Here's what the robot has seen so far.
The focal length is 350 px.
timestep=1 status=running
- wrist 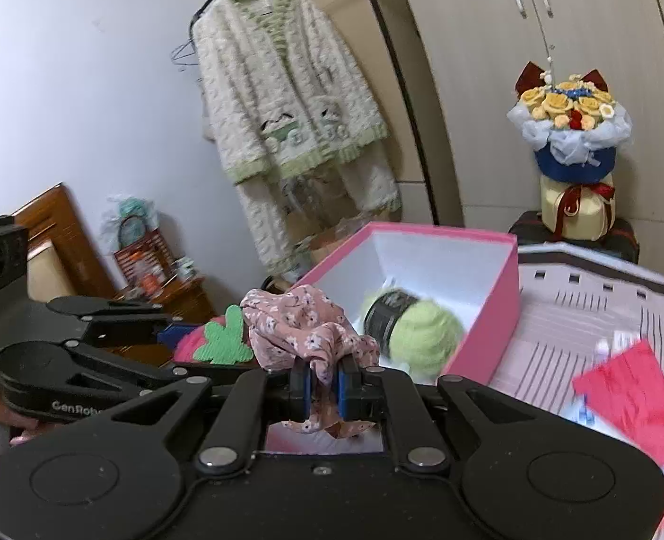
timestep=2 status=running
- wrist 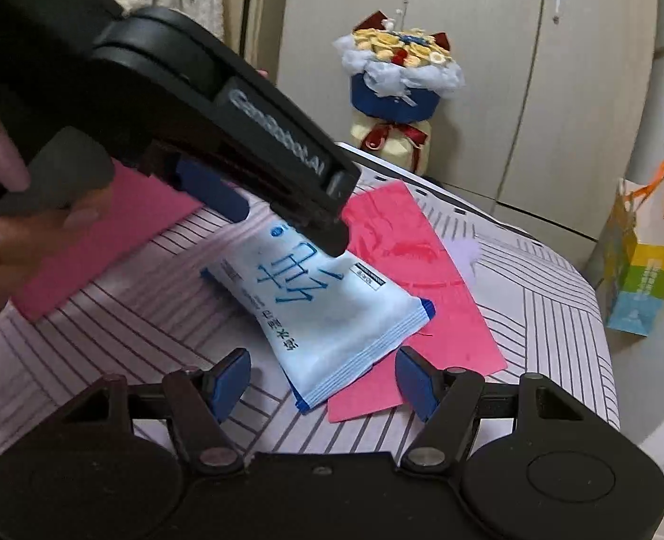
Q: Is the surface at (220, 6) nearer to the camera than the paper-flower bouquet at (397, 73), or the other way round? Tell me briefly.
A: The paper-flower bouquet at (397, 73), by the look of it.
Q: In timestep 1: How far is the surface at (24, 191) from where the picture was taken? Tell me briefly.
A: About 39.7 inches from the camera.
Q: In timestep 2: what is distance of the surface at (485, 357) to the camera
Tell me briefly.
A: Roughly 6.2 inches.
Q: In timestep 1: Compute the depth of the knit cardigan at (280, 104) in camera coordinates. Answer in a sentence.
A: That's 37.9 inches.
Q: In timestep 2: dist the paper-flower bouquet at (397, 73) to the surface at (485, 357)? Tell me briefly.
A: Approximately 24.1 inches.
